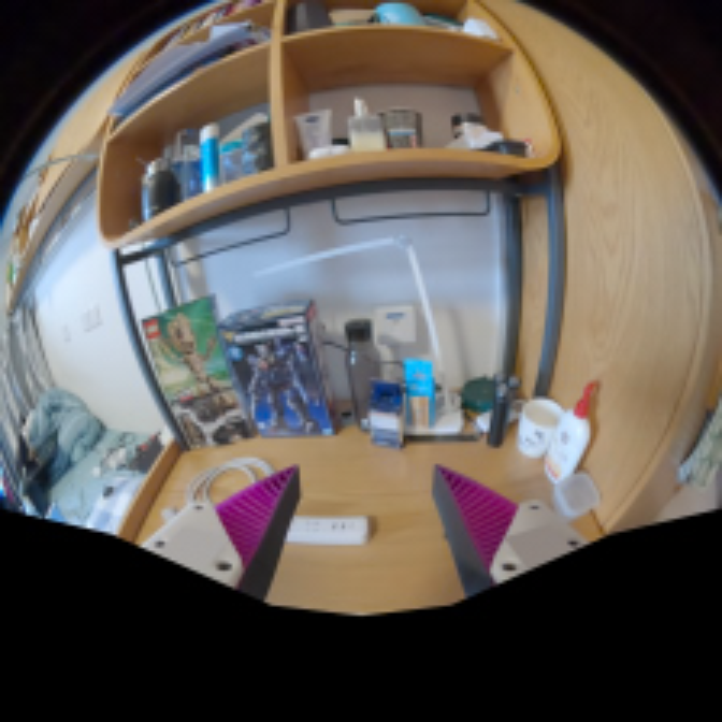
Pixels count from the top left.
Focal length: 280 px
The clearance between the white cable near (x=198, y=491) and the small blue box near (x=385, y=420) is 8.8 inches.
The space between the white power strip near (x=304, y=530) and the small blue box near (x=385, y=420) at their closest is 7.6 inches.
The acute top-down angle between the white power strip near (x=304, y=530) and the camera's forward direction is 85 deg.
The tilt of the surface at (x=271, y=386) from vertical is 3 deg.
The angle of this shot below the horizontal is 27 deg.
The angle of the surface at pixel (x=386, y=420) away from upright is 0 deg.
